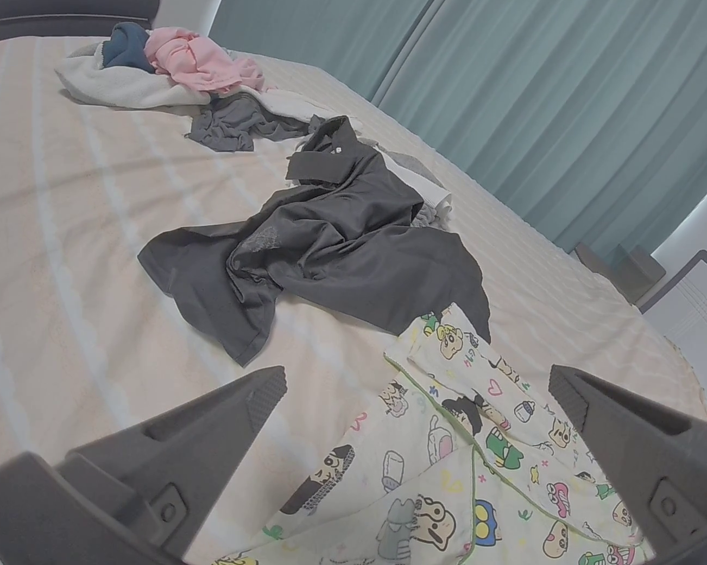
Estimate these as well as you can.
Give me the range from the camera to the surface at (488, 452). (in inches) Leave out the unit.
9

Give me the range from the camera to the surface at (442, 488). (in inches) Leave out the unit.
8

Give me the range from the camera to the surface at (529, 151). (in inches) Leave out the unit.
42

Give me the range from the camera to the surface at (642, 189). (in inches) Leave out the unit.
35

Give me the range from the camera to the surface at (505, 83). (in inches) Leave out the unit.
38

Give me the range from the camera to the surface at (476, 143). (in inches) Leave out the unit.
46

